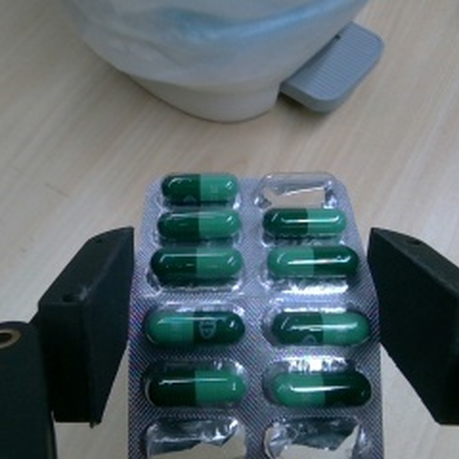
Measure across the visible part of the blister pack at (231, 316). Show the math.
Physical size ≈ 5.2 cm
Endpoints: (131, 316), (377, 316)
Size in the image = 377 - 131 = 246 px
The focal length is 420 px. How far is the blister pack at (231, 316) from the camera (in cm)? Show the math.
Depth = focal length * physical size / size in the image = 420 * 5.2 / 246 = 8.9 cm
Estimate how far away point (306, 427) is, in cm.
7.8
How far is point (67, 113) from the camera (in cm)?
28.0
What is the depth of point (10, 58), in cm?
30.2
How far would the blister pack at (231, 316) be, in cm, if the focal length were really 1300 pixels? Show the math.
Depth = focal length * physical size / size in the image = 1300 * 5.2 / 246 = 27.5 cm
